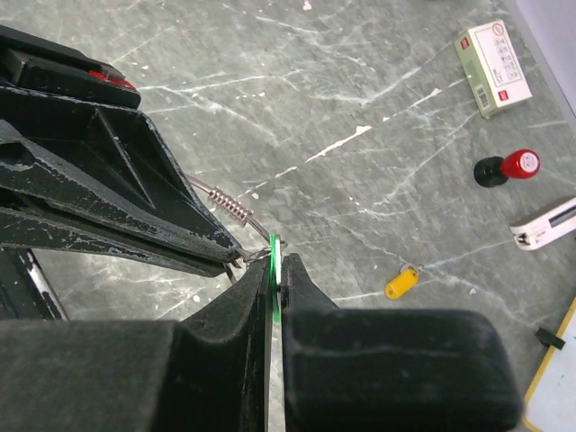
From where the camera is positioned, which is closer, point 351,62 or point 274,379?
point 274,379

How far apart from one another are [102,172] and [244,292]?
0.266 ft

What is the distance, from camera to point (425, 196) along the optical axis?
0.470 m

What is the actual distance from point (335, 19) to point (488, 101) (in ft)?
0.753

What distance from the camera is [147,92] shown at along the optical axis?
42.7 centimetres

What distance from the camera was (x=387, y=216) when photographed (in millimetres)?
462

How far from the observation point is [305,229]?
0.445m

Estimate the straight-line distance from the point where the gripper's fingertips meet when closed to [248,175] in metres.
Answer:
0.301

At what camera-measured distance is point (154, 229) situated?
4.97 inches

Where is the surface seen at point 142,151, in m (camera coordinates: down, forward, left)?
(-0.027, 0.156, 0.067)

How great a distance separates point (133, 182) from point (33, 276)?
0.361 m

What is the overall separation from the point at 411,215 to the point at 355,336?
1.502 feet

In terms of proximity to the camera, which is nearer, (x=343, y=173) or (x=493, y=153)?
(x=343, y=173)

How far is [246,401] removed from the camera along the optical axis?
66 millimetres

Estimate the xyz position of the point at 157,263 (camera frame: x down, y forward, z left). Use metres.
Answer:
(0.019, 0.135, 0.053)

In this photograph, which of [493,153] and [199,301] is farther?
[493,153]

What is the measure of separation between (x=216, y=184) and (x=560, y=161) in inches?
19.04

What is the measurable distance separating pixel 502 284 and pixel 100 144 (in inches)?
20.14

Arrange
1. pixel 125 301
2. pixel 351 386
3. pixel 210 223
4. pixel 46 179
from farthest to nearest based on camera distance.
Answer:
1. pixel 125 301
2. pixel 210 223
3. pixel 46 179
4. pixel 351 386

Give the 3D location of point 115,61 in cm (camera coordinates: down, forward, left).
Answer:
(-18.4, 42.4, 21.7)

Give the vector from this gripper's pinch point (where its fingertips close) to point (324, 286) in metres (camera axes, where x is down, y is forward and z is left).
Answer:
(0.075, 0.295, -0.040)

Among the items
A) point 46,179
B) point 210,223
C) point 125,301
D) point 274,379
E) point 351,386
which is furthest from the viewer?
point 125,301

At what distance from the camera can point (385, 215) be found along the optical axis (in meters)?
0.461

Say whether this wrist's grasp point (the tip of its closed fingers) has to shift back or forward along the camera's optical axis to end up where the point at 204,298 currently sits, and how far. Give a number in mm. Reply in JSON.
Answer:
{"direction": "forward", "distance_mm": 274}

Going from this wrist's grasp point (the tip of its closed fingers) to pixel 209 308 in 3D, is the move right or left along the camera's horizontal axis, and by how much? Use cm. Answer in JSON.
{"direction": "left", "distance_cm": 1.8}

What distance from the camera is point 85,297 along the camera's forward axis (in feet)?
1.327

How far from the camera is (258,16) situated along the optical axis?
1.483ft
